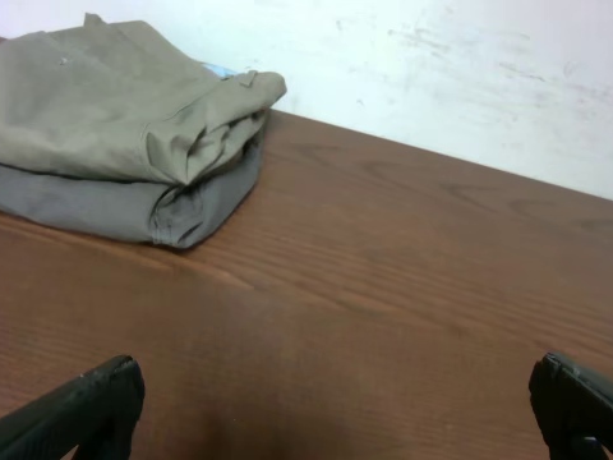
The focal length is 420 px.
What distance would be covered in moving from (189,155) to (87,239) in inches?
3.97

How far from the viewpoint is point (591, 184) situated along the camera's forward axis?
0.604 metres

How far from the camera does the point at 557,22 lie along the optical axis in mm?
485

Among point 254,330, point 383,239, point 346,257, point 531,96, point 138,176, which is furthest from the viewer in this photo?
point 531,96

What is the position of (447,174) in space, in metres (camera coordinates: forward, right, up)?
(0.559, 0.195, 0.077)

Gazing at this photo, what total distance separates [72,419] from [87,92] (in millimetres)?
377

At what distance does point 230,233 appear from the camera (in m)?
0.371

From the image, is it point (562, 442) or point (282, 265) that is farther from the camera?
point (282, 265)

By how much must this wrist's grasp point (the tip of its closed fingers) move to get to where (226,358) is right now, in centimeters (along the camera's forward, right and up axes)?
(17.8, -5.8, -4.9)

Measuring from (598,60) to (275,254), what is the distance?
490 mm

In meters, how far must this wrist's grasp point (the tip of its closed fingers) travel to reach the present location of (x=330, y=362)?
0.200

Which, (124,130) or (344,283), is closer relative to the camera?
(124,130)

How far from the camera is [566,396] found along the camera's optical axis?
0.080 metres

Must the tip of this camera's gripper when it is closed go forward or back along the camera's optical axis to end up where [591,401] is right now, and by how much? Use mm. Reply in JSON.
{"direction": "back", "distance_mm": 23}

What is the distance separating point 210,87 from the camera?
16.90 inches

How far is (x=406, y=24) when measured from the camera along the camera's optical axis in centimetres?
51.2

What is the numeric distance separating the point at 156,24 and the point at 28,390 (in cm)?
47.9

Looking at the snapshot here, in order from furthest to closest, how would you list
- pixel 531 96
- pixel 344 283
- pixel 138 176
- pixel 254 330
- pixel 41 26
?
pixel 41 26, pixel 531 96, pixel 344 283, pixel 138 176, pixel 254 330

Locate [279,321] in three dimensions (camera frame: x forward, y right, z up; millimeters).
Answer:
(305, -19, -67)

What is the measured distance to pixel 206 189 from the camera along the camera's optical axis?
360 mm

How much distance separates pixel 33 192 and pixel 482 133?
0.536 m

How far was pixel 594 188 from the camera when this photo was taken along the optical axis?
1.993ft

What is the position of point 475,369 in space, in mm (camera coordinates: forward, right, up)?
(304, 128, -106)

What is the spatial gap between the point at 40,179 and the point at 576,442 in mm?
363

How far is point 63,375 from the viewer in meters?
0.245

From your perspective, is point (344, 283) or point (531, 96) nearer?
point (344, 283)

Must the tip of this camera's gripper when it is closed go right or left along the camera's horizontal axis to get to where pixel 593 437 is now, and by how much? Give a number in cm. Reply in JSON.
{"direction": "right", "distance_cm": 4.7}
